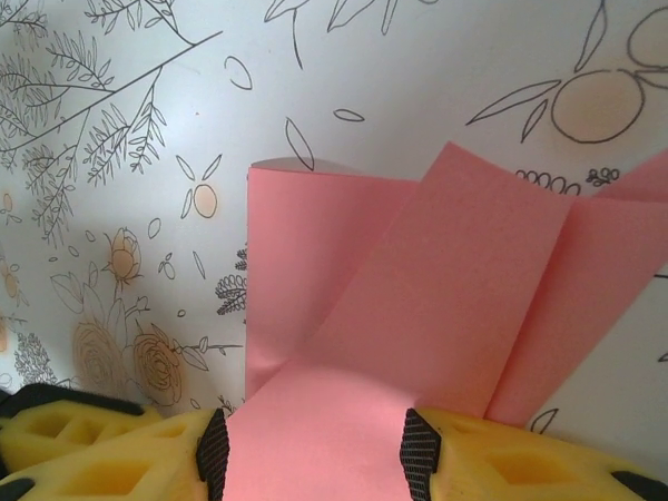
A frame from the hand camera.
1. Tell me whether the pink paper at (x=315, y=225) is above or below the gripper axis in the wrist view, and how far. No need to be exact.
Target offset 4 centimeters up.
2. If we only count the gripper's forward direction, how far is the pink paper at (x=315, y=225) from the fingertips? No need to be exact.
Around 2 centimeters to go.
